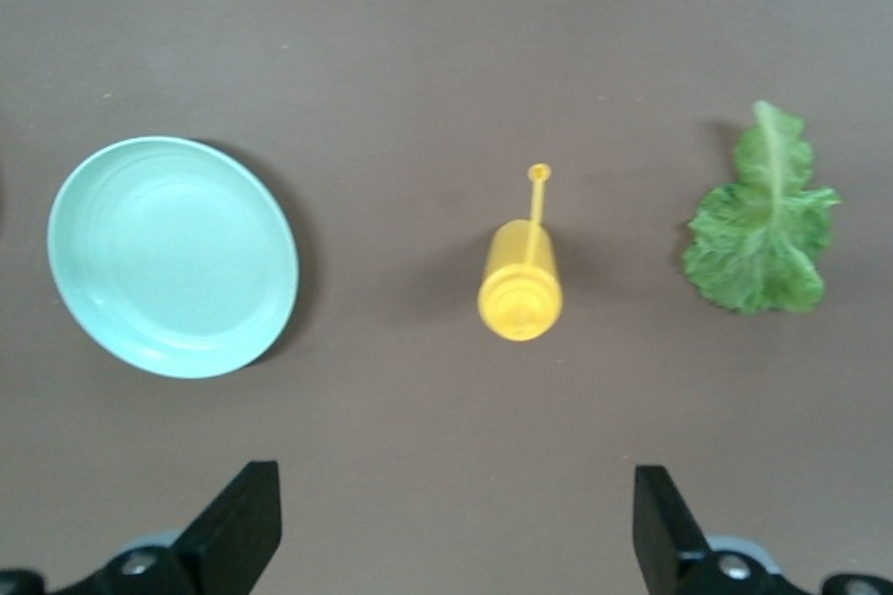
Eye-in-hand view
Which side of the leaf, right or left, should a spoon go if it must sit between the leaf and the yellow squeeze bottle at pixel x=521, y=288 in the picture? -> left
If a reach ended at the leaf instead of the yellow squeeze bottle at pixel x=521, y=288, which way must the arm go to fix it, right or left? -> left
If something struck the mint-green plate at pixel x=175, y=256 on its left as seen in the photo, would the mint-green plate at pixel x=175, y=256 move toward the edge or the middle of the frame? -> the middle
